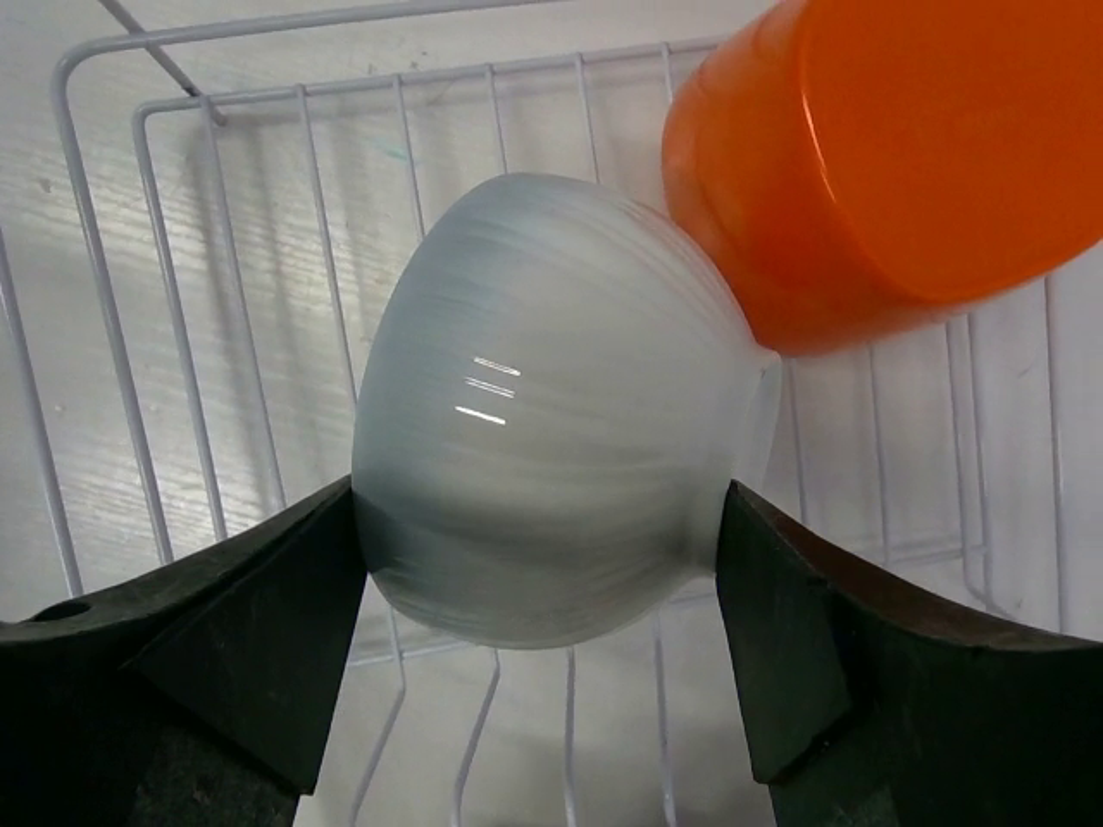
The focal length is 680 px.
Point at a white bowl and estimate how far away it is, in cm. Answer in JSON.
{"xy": [569, 391], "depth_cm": 12.2}
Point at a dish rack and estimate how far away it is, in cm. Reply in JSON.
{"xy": [921, 452], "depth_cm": 27.2}
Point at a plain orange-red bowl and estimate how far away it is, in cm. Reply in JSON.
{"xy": [879, 164], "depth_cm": 15.3}
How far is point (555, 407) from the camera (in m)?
0.121
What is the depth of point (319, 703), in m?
0.118
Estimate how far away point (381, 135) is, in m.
0.235
